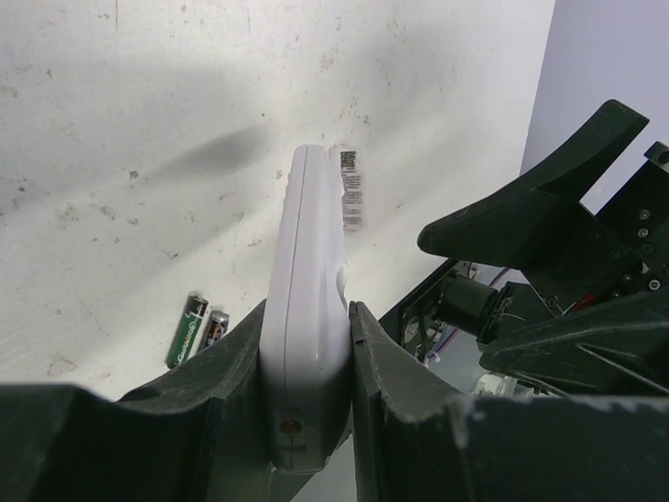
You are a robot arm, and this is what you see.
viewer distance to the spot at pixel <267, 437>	108 millimetres
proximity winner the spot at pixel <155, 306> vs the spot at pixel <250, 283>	the spot at pixel <155, 306>
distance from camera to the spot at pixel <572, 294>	236 millimetres
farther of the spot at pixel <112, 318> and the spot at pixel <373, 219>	the spot at pixel <373, 219>
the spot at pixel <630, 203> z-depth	230 millimetres
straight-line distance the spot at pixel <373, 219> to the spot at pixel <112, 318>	225 millimetres
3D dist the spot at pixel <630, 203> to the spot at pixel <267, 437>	219 millimetres
